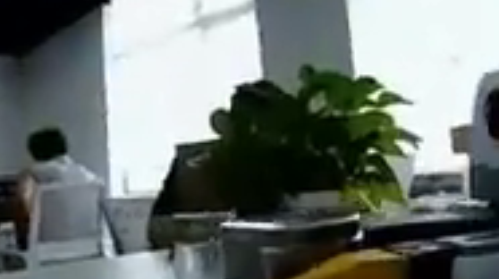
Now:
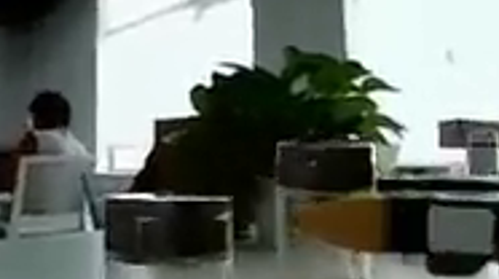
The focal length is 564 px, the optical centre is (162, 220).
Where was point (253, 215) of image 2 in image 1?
hidden
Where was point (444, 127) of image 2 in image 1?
[455, 133]
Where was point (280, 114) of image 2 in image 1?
[299, 132]
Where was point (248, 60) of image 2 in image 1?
[260, 79]
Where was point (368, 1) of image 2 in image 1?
[372, 12]
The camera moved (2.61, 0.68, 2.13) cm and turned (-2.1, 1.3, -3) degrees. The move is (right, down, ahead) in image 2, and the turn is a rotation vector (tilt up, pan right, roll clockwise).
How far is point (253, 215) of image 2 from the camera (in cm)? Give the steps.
In image 1: hidden, so can't triangulate
Depth by eye ≈ 103.1 cm
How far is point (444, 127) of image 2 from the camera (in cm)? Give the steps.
In image 1: (455, 133)
Lens distortion: too large to triangulate
Depth by eye ≈ 166.7 cm
